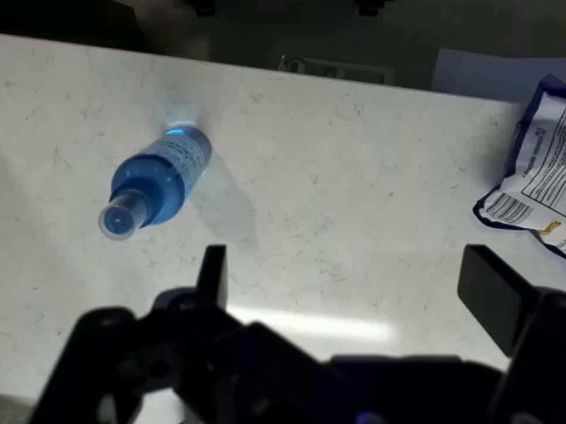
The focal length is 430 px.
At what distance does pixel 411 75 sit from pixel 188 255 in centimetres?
116.0

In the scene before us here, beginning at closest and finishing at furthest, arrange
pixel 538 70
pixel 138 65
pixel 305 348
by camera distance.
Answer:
1. pixel 138 65
2. pixel 305 348
3. pixel 538 70

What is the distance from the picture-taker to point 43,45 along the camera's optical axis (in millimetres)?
366

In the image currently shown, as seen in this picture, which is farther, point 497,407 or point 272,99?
point 272,99

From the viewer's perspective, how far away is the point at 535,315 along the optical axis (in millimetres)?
107

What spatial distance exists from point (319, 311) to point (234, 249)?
0.117 metres

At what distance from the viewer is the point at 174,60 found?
14.92 inches

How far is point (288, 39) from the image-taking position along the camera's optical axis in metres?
1.319

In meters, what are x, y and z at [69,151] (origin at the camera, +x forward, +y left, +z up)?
(0.398, 0.201, 0.058)

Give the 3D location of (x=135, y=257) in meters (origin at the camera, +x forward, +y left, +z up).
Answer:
(0.438, 0.152, -0.047)

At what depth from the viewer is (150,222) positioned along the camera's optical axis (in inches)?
9.67

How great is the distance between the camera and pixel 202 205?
424 mm

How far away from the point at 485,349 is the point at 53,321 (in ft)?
1.571

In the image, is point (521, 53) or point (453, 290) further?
point (521, 53)

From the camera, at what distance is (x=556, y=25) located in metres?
1.324

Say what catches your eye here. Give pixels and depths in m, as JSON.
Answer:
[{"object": "spray bottle", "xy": [163, 171], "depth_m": 0.261}]

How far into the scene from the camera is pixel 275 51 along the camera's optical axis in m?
1.327

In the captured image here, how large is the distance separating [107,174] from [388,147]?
0.890 feet
